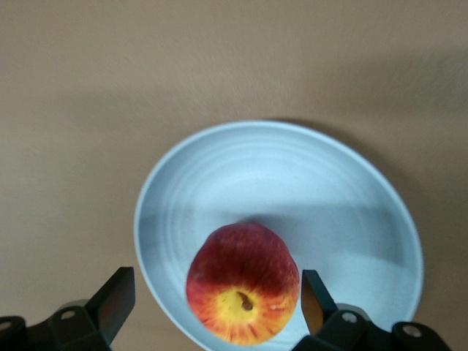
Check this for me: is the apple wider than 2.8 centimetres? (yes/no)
yes

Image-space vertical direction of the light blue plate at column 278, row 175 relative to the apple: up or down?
up

